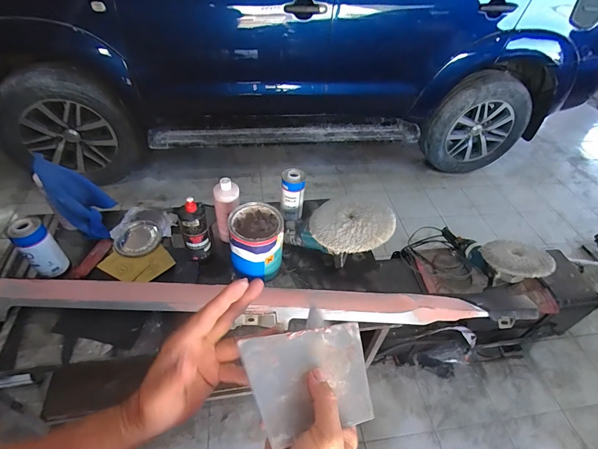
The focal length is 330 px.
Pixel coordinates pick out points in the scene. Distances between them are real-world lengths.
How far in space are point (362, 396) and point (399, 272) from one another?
118.2 centimetres

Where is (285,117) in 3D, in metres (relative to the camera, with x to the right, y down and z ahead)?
(-0.092, -0.730, 2.232)

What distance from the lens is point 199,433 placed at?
1333 millimetres

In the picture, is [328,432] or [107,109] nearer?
[328,432]

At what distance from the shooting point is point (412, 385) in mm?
1492

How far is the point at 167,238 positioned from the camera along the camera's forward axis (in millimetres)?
1174

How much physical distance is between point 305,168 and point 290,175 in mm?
1475

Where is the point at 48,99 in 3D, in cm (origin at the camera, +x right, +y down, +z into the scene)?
(-153.5, -76.2, 200.8)

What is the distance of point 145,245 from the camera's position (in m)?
1.151

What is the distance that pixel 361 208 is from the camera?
1.020 metres

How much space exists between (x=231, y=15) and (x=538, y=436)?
2940 mm

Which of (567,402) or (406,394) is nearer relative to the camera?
(406,394)

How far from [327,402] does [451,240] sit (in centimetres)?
150.6

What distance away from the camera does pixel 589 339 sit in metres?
1.864

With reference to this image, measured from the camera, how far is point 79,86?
197.4cm

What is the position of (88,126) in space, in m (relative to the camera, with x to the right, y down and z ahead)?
(-1.367, -0.632, 2.126)

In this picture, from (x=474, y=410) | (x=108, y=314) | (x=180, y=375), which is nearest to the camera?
(x=180, y=375)

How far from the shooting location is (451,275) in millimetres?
1414

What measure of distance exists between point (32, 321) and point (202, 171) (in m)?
1.737

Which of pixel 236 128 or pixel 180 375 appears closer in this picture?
pixel 180 375

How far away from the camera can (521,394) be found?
62.11 inches

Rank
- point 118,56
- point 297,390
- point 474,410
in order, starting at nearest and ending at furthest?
point 297,390 < point 474,410 < point 118,56

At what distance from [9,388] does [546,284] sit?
7.902ft
